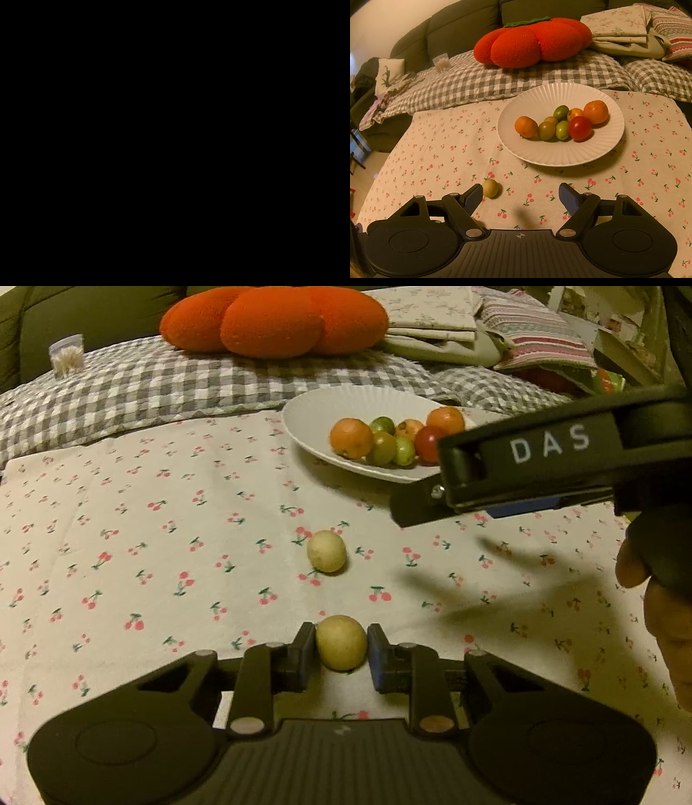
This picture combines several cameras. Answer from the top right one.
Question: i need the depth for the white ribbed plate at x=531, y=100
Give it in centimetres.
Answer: 30.8 centimetres

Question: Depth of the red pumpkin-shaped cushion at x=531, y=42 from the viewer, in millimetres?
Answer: 304 millimetres

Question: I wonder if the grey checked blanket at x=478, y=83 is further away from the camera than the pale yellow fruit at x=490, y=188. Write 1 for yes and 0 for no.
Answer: 1

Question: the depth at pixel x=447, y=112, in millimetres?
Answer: 422 millimetres

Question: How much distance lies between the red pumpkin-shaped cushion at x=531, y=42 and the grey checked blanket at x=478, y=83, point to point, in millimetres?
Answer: 179 millimetres

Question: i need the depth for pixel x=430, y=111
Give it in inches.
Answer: 17.6 inches

